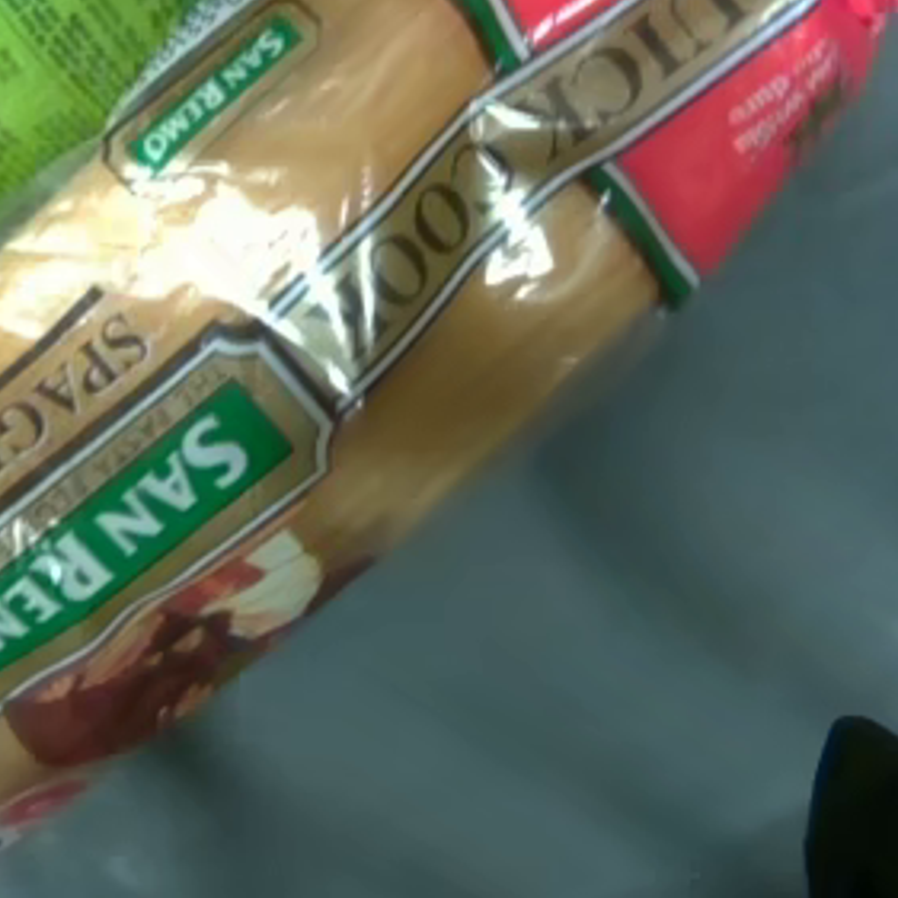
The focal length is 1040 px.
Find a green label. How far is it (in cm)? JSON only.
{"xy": [225, 445], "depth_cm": 14.1}
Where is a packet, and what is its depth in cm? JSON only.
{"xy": [474, 119], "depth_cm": 13.6}
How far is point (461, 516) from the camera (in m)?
0.185
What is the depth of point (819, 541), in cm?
17.5
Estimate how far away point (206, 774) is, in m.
0.193
